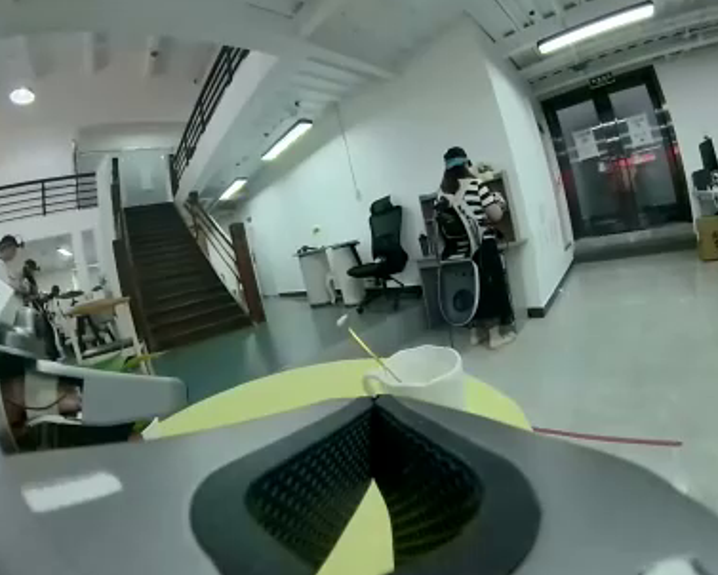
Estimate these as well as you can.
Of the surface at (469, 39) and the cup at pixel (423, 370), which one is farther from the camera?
the surface at (469, 39)
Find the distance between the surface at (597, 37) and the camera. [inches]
71.3 inches
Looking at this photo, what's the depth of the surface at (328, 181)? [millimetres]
3686 millimetres
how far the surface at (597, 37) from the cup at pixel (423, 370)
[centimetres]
397.5 centimetres
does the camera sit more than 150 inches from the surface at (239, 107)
no
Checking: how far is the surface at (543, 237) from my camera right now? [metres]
2.316 metres
